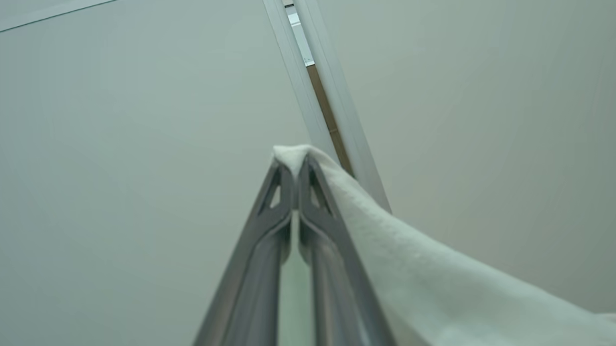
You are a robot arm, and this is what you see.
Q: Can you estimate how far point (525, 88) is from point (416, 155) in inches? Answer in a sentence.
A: The straight-line distance between point (416, 155) and point (525, 88) is 8.9 in.
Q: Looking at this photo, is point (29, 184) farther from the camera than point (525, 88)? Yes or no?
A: no
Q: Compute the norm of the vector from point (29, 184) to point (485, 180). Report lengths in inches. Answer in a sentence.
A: The real-world distance between point (29, 184) and point (485, 180) is approximately 26.7 in.
